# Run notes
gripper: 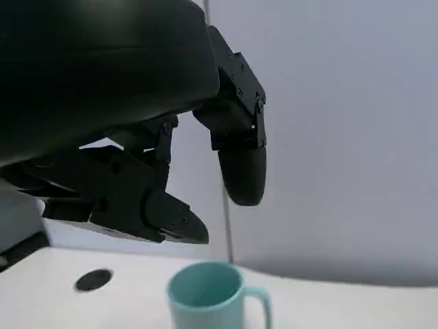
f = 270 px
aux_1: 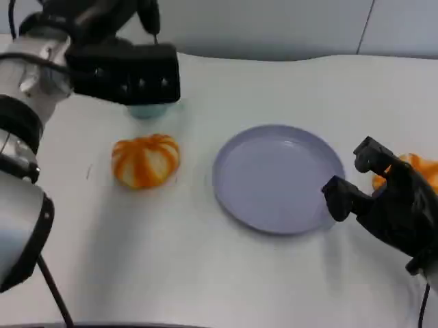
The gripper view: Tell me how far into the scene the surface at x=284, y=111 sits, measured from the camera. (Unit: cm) 36.2
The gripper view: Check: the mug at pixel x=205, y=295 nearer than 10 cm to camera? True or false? False
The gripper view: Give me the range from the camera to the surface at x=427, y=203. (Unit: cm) 35.0
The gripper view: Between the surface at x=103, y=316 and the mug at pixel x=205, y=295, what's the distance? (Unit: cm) 17.6
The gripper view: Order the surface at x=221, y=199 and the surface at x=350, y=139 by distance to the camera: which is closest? surface at x=350, y=139
